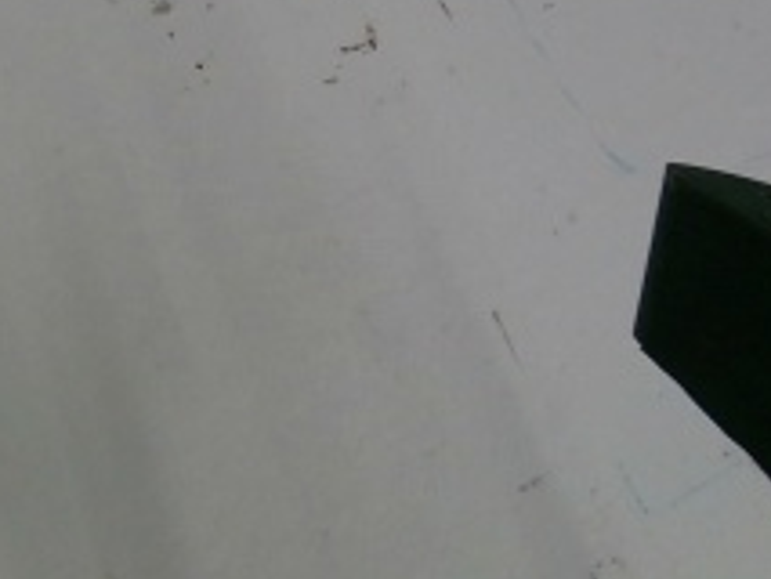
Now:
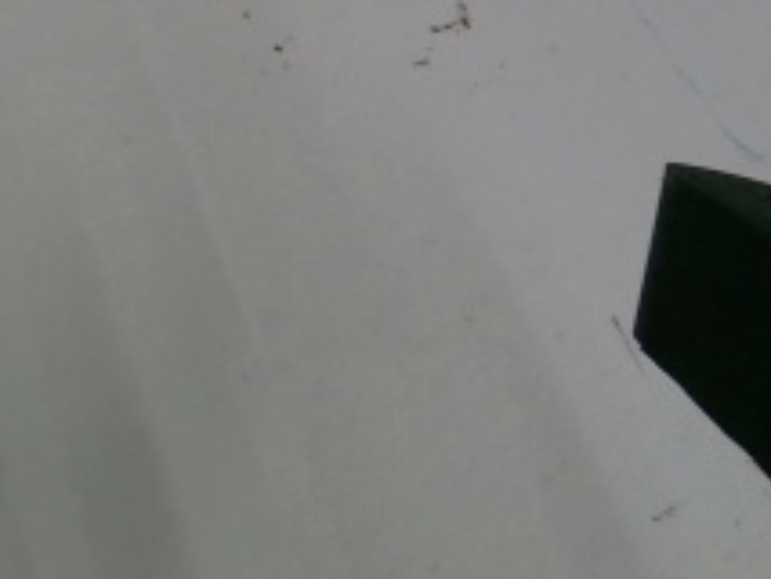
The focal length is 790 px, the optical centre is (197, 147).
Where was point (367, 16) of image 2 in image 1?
[283, 37]
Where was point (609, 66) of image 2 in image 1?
[501, 85]
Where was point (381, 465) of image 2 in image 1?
[281, 442]
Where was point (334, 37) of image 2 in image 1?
[252, 56]
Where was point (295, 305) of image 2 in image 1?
[207, 300]
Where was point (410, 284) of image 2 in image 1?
[313, 281]
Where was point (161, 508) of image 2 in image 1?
[81, 481]
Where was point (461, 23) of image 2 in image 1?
[369, 44]
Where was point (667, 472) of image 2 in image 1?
[535, 448]
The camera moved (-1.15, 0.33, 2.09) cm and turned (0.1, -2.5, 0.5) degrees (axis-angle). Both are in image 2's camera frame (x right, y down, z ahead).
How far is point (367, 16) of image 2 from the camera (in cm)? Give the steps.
Match in image 1: (283, 37)
Lens distortion: small
Corrected for the turn = (283, 37) rotated by (-0.1, 2.5, -0.5) degrees = (317, 37)
Parallax in x = 317 - 367 = -50 px
Pixels from centre = 317 - 197 = 120 px
Depth = (focal length · move right - pixels from centre · move ahead) / parallax = (790 · (-1.15) - 120 · 2.09) / (-50) = (-908.5 - 250.8) / (-50) = -1159.3 / (-50) = 23.2 cm
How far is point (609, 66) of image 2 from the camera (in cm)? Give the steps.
Match in image 1: (501, 85)
Lens distortion: small
Corrected for the turn = (501, 85) rotated by (-0.1, 2.5, -0.5) degrees = (541, 82)
Parallax in x = 541 - 609 = -68 px
Pixels from centre = 541 - 197 = 344 px
Depth = (focal length · move right - pixels from centre · move ahead) / parallax = (790 · (-1.15) - 344 · 2.09) / (-68) = (-908.5 - 718.96) / (-68) = -1627.46 / (-68) = 23.9 cm
